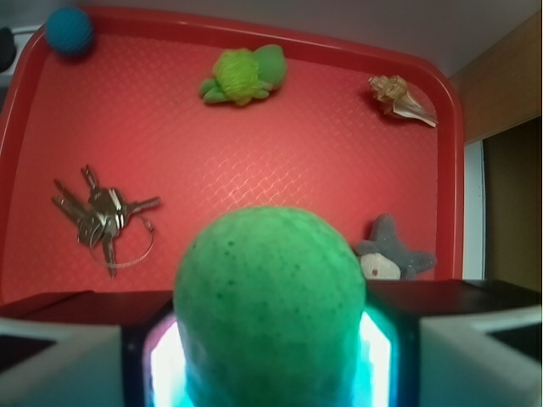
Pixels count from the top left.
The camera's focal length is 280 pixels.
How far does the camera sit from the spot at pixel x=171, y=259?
Around 9.4 inches
